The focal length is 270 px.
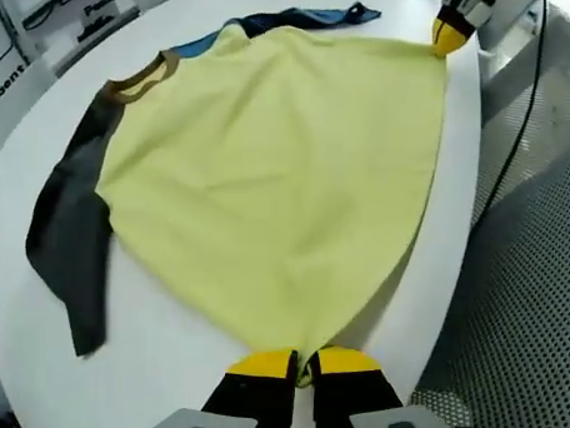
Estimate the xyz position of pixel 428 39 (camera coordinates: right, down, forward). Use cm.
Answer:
(22.5, -28.4, 31.1)

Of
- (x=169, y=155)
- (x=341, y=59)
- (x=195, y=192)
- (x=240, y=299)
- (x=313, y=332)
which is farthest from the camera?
(x=341, y=59)

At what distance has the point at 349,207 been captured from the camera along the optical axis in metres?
0.170

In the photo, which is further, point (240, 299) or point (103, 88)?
point (103, 88)

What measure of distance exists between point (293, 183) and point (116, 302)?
0.165 metres

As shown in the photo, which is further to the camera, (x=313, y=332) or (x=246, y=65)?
(x=246, y=65)

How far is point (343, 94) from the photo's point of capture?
0.756 ft

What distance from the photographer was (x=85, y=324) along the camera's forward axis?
0.155 metres

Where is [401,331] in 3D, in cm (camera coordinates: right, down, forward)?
(6.9, 6.9, 13.5)

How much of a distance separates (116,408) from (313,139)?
0.259 m

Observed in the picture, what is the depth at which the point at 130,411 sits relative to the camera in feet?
0.412

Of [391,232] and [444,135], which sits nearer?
[391,232]

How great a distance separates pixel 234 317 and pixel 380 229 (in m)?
0.106

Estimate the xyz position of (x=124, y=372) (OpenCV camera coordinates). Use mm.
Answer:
(-118, 113, 141)

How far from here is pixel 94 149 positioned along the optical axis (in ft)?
0.865

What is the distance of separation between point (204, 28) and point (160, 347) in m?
0.557

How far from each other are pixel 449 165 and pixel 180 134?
0.246 m

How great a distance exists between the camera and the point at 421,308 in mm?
139

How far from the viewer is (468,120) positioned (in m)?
0.212

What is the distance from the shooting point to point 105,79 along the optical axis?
40.8 centimetres

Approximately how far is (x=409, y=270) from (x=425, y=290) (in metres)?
0.017

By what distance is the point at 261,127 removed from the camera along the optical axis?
0.226m

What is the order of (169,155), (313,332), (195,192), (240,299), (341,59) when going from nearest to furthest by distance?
1. (313,332)
2. (240,299)
3. (195,192)
4. (169,155)
5. (341,59)
